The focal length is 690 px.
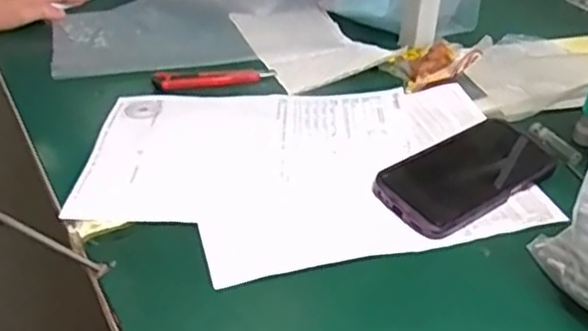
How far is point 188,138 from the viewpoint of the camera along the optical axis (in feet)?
2.12

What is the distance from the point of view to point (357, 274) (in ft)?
1.66

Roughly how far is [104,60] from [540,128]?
484 millimetres

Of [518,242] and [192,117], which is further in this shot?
[192,117]

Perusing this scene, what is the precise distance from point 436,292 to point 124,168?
0.29 m

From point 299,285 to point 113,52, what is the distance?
0.44 m

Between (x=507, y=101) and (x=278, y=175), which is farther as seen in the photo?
(x=507, y=101)

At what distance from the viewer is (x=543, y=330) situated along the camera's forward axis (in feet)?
1.56

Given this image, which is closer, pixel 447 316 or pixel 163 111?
pixel 447 316

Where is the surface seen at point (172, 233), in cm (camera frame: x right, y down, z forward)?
(-9.5, 5.3, 53.8)

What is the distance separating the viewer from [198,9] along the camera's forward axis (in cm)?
89.3

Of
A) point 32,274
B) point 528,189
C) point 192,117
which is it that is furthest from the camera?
point 32,274

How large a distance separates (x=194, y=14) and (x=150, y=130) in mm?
273

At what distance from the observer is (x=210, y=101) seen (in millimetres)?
709

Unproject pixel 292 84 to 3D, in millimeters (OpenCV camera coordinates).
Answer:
(-2, -88, 745)

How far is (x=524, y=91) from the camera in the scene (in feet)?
2.40

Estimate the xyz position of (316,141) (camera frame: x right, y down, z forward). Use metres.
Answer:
(0.021, -0.022, 0.643)

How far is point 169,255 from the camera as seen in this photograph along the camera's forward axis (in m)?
0.52

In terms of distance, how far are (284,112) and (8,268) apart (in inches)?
23.72

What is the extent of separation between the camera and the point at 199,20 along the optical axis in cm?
87.4

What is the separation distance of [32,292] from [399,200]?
75.4 centimetres

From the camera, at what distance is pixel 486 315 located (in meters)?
0.48

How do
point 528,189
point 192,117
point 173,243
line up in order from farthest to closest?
point 192,117
point 528,189
point 173,243
